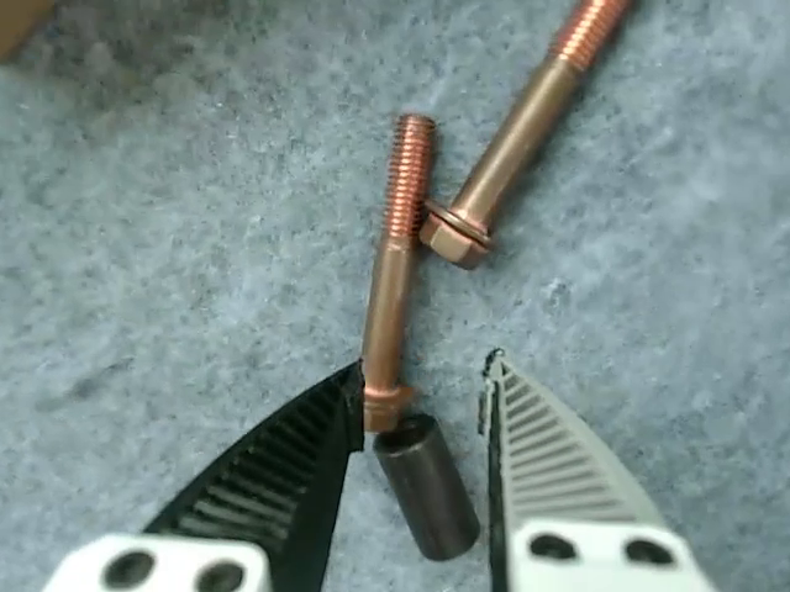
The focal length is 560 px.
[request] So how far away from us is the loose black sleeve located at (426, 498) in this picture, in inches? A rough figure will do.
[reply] That's 5 inches.
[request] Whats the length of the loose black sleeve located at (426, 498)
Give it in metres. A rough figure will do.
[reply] I make the loose black sleeve located at (426, 498) about 0.04 metres.
